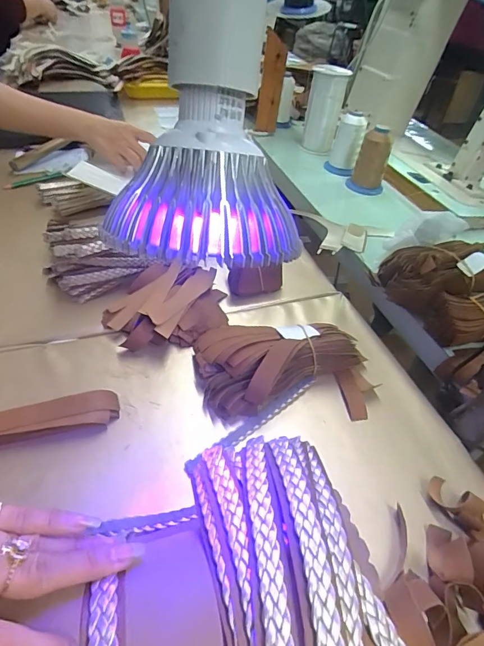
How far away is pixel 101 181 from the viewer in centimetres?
65.1

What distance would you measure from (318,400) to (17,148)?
0.757 meters

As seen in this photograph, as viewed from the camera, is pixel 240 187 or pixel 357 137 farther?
pixel 357 137

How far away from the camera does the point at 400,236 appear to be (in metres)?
0.553

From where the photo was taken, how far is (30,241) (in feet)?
1.911

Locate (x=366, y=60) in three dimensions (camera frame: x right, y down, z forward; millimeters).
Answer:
(258, -541, 823)

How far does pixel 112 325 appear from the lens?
1.523ft

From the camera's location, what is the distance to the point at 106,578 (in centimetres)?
20.1

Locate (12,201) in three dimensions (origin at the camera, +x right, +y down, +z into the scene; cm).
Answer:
(-37.4, -19.8, 64.9)

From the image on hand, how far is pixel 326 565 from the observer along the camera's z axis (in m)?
0.193

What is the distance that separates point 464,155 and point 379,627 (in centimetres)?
76.4

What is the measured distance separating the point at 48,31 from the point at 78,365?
150.7cm

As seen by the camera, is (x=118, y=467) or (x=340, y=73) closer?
(x=118, y=467)

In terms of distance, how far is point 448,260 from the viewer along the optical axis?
521mm

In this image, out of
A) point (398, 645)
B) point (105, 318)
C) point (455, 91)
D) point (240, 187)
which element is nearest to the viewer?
point (240, 187)

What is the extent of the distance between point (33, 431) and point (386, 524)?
1.050ft

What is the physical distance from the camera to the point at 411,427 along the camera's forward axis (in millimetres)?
411

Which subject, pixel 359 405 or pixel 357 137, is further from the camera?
pixel 357 137

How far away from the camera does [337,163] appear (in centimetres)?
77.1

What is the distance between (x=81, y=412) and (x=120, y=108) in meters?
0.857

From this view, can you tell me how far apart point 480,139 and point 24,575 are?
0.842 meters

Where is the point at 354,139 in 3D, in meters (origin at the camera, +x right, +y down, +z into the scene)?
(0.198, -0.324, 0.706)

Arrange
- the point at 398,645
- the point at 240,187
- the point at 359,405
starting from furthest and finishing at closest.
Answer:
the point at 359,405 > the point at 398,645 > the point at 240,187
